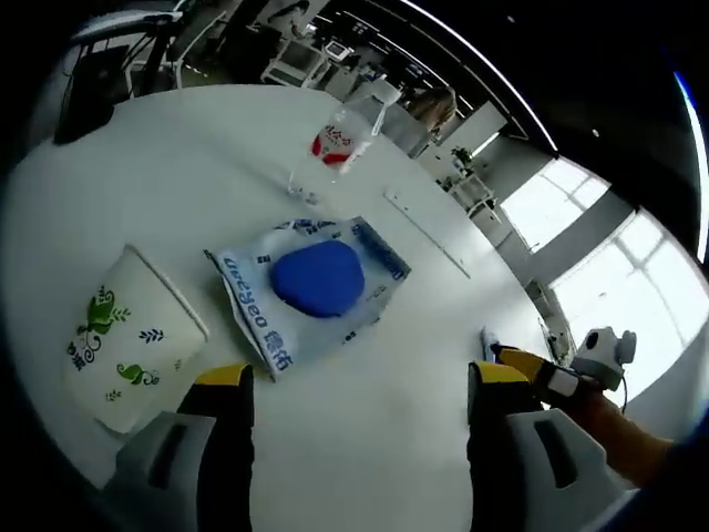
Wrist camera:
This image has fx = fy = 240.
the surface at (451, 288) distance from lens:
42.1 centimetres
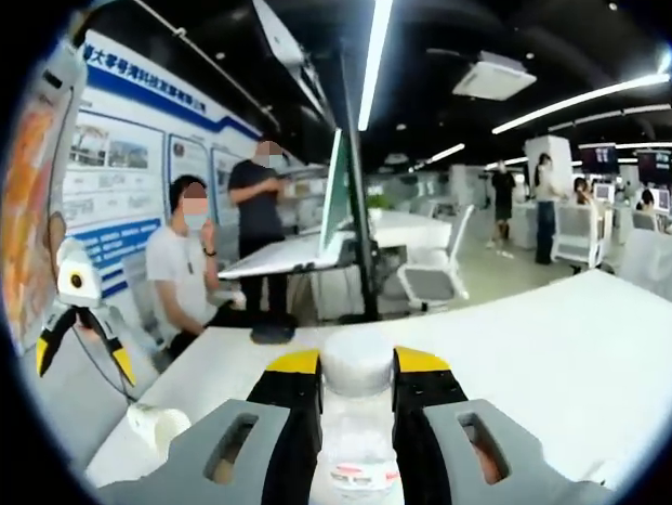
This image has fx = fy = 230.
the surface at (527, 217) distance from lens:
271.9 centimetres
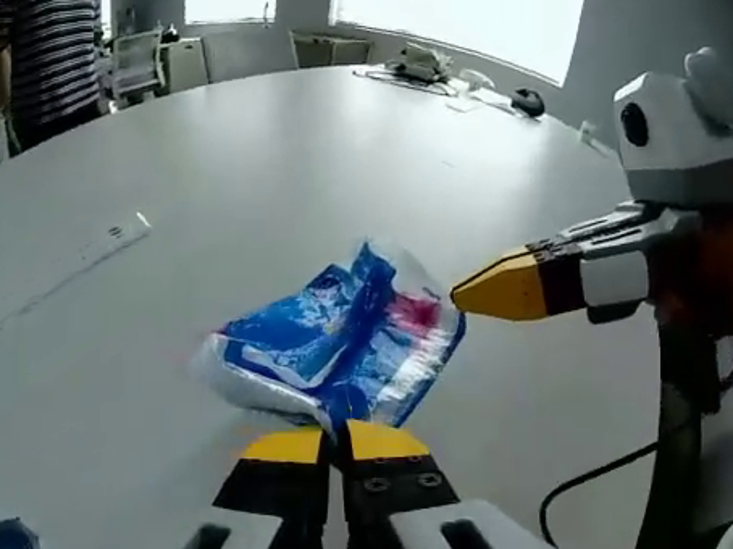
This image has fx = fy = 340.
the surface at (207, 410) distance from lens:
19.9 centimetres
